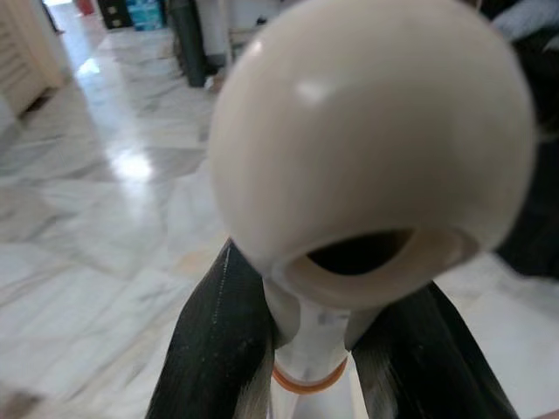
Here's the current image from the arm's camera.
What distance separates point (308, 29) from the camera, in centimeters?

5.0 cm

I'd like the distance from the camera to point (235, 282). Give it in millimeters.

68 mm

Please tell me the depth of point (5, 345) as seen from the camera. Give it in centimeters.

91.5 cm

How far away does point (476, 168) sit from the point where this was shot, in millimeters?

49 mm

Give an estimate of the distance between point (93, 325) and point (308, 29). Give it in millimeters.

1084 mm

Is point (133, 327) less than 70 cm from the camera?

Nope

